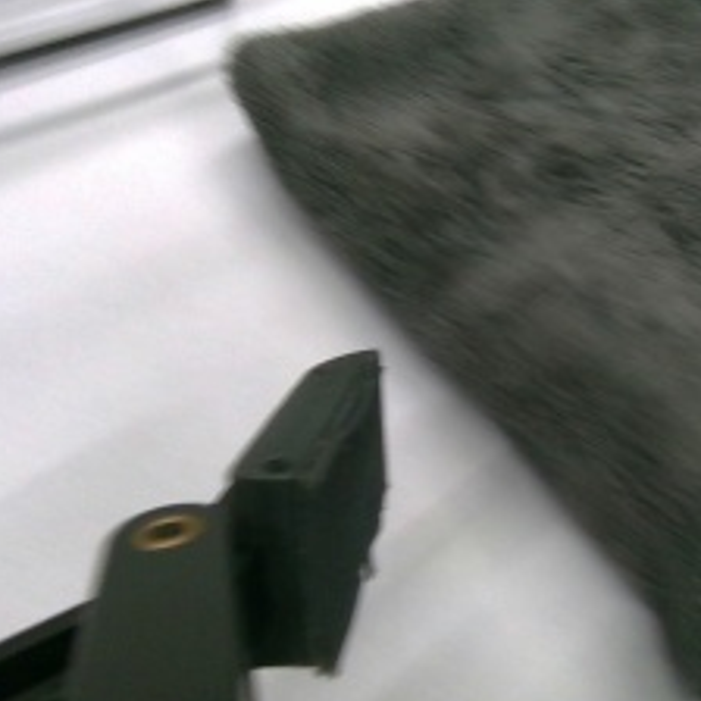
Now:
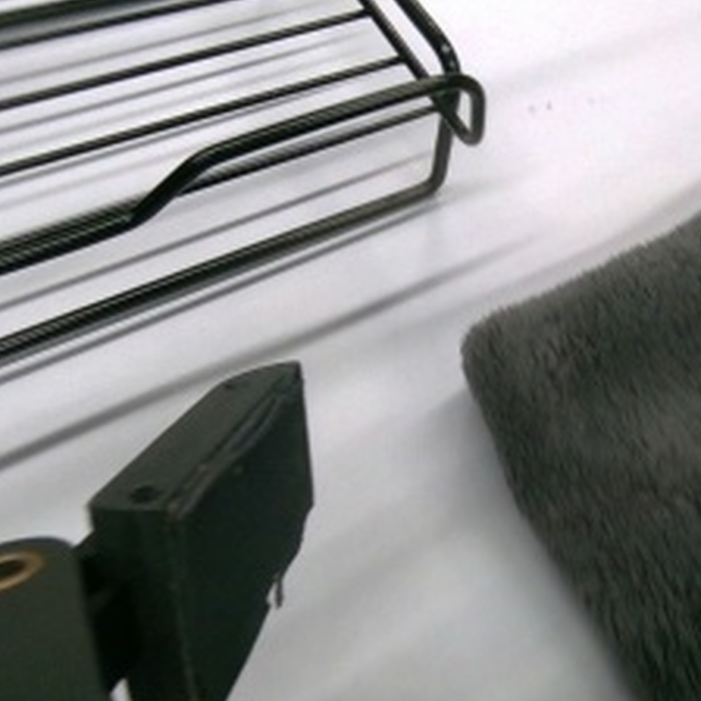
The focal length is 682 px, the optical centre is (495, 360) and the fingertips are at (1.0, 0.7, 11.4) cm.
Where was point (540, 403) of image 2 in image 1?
[290, 97]
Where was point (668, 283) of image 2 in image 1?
[404, 22]
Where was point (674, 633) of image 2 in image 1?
[394, 238]
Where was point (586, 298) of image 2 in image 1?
[332, 30]
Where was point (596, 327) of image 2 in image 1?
[340, 49]
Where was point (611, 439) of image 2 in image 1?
[350, 124]
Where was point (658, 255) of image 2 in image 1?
[396, 3]
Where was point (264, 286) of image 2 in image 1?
[70, 72]
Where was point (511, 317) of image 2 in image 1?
[263, 41]
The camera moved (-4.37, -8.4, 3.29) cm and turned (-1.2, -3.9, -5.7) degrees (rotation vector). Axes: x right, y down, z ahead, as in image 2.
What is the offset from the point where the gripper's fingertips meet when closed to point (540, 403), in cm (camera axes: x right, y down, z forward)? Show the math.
Match in image 1: (290, 97)
Lens distortion: small
Corrected for the turn = (290, 97) rotated by (1.2, 3.9, 5.7) degrees = (365, 68)
Shift in y = 68 - 403 = -335 px
Pixels from centre = 68 - 360 = -292 px
Depth = (focal length * move down - pixels from centre * move ahead) / shift = (682 * (-8.4) - (-292) * 3.29) / (-335) = (-5728.8 - (-960.68)) / (-335) = -4768.12 / (-335) = 14.2 cm
Right of the camera = (x - centre x) * depth / focal length = (540 - 495) * 14.2 / 682 = 0.9 cm
Down from the camera = (y - centre y) * depth / focal length = (403 - 360) * 14.2 / 682 = 0.9 cm
From the fingertips = (right, down, depth) - fingertips = (0.9, 0.9, 14.2) - (1.0, 0.7, 11.4) = (-0.1, 0.2, 2.8) cm
Would closing now pinch that exact spot? no
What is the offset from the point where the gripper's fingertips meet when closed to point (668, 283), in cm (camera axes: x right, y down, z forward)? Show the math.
Match in image 1: (404, 22)
Lens distortion: small
Corrected for the turn = (404, 22) rotated by (1.2, 3.9, 5.7) degrees = (485, 1)
Shift in y = 1 - 283 = -282 px
Pixels from centre = 1 - 360 = -359 px
Depth = (focal length * move down - pixels from centre * move ahead) / shift = (682 * (-8.4) - (-359) * 3.29) / (-282) = (-5728.8 - (-1181.11)) / (-282) = -4547.69 / (-282) = 16.1 cm
Right of the camera = (x - centre x) * depth / focal length = (668 - 495) * 16.1 / 682 = 4.1 cm
Down from the camera = (y - centre y) * depth / focal length = (283 - 360) * 16.1 / 682 = -1.8 cm
From the fingertips = (right, down, depth) - fingertips = (4.1, -1.8, 16.1) - (1.0, 0.7, 11.4) = (3.1, -2.5, 4.7) cm
Would closing now pinch that exact spot? no
